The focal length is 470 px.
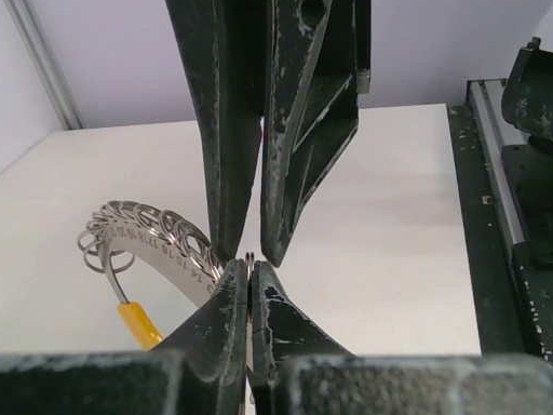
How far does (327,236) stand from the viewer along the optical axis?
1.588ft

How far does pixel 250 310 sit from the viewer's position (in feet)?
0.344

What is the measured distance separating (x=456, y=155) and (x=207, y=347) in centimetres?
56.0

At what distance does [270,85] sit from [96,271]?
40.5 cm

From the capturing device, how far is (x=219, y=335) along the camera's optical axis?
0.281 feet

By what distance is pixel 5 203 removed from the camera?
0.659 metres

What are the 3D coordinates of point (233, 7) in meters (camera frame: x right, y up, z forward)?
(-0.015, 0.068, 0.159)

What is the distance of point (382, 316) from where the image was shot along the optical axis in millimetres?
387

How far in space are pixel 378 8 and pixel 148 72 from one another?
1.325 ft

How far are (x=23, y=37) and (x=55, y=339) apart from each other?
0.609m

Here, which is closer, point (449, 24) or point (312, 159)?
point (312, 159)

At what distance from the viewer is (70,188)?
0.665 m

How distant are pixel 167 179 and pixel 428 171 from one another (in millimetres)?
337

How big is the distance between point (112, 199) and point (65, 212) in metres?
0.065

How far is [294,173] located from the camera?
0.528 feet

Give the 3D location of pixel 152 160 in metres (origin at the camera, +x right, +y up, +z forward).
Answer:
(-0.187, 0.070, 0.696)

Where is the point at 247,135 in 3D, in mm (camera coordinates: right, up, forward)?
(-11, 27, 175)

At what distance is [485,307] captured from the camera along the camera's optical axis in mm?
392

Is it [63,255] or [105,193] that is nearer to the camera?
[63,255]

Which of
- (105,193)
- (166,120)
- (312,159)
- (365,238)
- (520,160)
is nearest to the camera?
(312,159)

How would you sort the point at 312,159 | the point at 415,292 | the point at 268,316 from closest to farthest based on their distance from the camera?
the point at 268,316
the point at 312,159
the point at 415,292

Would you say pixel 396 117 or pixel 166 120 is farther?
pixel 166 120

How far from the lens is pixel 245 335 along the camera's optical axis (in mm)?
89
